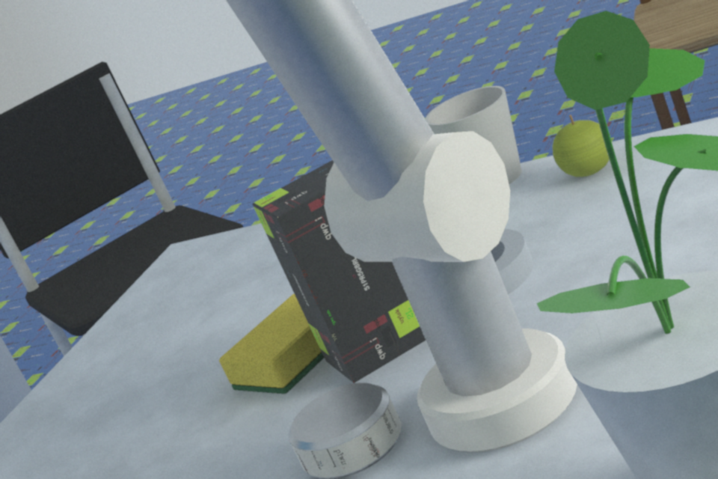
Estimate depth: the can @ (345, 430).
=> 37.8 inches
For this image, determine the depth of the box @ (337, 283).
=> 42.4 inches
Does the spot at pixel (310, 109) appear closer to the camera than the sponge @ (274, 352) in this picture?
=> yes
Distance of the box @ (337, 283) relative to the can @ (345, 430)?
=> 6.2 inches
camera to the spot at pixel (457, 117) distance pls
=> 55.6 inches
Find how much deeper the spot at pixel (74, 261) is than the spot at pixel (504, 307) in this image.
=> 148.5 inches
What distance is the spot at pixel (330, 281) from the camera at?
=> 42.3 inches
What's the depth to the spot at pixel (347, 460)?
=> 37.8 inches
